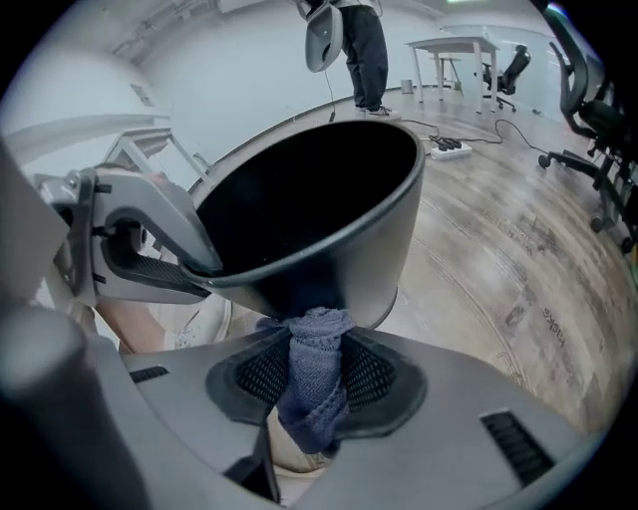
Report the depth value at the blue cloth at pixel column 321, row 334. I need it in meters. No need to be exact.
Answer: Around 0.09 m.
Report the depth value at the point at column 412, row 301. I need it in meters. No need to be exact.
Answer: Around 0.24 m.
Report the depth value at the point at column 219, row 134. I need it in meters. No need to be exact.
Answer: Around 2.18 m.
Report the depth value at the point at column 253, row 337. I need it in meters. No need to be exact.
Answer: Around 0.08 m.
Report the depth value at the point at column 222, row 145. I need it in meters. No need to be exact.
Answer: Around 2.34 m.
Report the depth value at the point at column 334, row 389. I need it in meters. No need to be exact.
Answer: Around 0.08 m.
